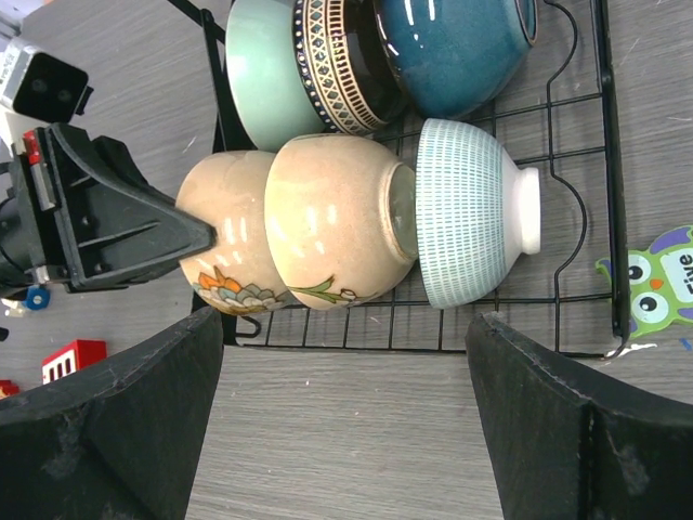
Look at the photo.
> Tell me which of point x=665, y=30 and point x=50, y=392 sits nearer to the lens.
point x=50, y=392
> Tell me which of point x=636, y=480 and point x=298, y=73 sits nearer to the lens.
point x=636, y=480
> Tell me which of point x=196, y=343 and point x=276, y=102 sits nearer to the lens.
point x=196, y=343
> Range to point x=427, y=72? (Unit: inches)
10.3 inches
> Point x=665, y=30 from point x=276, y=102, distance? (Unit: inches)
10.1 inches
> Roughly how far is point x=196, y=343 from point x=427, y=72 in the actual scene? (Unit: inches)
8.1 inches
